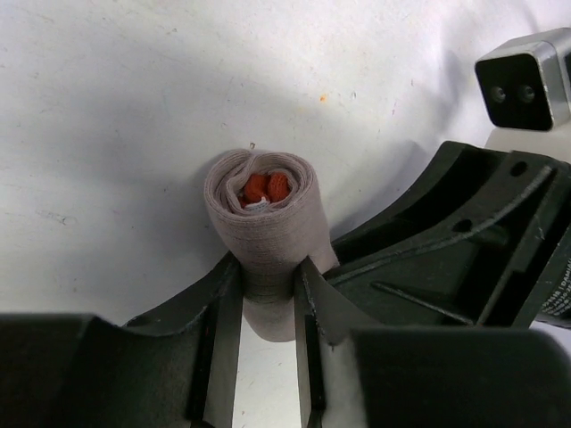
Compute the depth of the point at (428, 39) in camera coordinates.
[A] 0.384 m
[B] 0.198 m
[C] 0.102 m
[B]
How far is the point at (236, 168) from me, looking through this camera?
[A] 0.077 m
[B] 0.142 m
[B]
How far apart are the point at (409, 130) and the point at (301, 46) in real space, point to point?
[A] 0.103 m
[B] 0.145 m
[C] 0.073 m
[A]
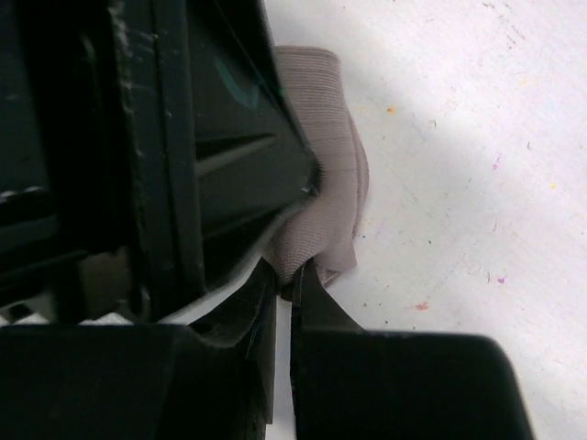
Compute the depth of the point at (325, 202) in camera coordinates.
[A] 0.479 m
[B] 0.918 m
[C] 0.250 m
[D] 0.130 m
[D]
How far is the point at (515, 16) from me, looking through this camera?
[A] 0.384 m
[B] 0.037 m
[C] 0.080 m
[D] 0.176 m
[D]
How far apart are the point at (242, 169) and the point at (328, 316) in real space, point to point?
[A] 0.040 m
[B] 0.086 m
[A]
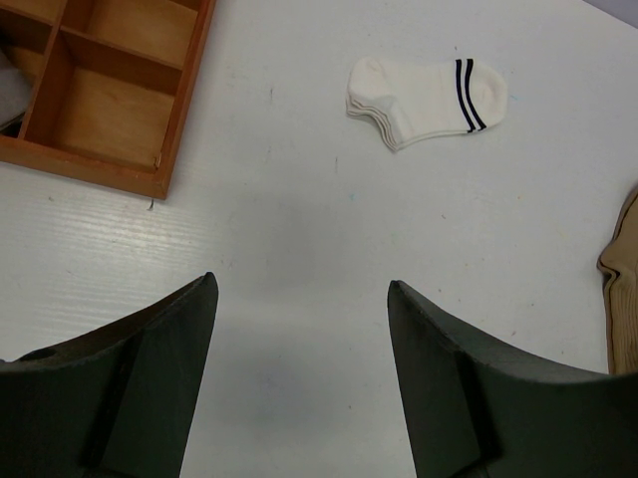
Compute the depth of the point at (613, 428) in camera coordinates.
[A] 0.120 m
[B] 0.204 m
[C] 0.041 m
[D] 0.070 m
[C]
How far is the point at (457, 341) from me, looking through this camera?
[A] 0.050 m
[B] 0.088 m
[B]
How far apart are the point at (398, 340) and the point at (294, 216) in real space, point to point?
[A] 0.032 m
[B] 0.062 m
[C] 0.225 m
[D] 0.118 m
[C]
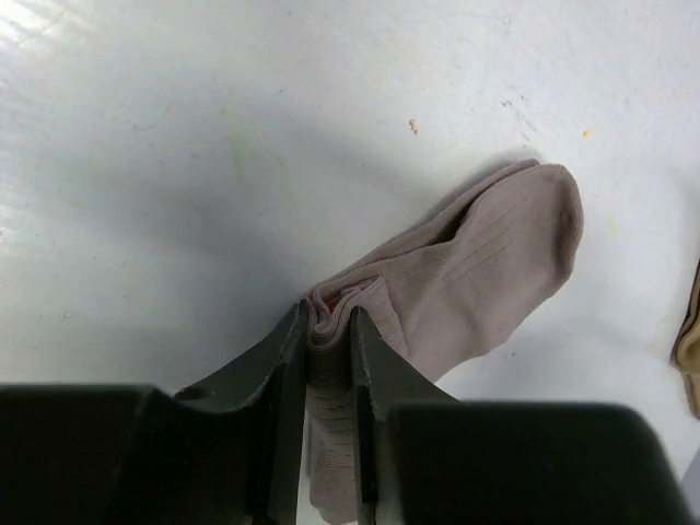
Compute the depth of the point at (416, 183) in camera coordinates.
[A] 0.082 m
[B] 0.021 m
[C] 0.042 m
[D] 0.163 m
[D]
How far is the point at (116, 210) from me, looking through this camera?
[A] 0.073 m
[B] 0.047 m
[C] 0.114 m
[C]
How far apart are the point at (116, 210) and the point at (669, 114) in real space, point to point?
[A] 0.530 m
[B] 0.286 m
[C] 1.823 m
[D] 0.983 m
[B]
